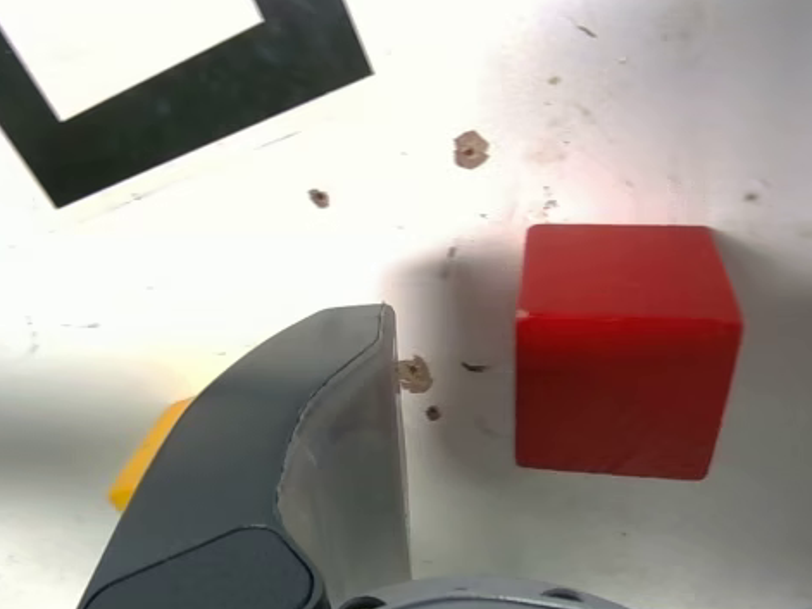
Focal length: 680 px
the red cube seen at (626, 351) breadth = 1.6 inches
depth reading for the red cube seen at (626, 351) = 4.9 inches
